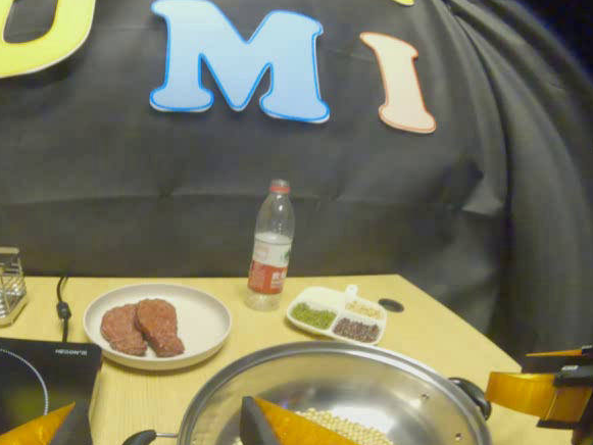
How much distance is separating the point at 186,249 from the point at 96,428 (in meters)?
0.43

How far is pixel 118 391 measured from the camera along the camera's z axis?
27.0cm

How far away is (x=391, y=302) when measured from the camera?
2.129ft

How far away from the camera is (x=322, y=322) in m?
0.50

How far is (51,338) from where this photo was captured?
31.9 centimetres

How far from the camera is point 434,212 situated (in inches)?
32.97

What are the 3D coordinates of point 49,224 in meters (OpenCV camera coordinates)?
(-0.445, -0.010, 0.472)

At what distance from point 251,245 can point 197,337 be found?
0.932 feet

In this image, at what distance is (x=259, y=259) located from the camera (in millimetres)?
517

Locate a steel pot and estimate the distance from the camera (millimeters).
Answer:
(372, 390), 313 millimeters

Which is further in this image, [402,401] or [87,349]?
[402,401]

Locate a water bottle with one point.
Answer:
(270, 245)

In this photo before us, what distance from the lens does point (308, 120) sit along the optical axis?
656mm

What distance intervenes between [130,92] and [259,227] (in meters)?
0.37

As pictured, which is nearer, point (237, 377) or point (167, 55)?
point (237, 377)

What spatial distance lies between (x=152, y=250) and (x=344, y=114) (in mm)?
525

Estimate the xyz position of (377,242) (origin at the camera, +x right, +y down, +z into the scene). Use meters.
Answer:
(0.199, 0.047, 0.778)

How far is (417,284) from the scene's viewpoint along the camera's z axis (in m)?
0.89

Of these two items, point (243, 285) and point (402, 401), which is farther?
point (243, 285)
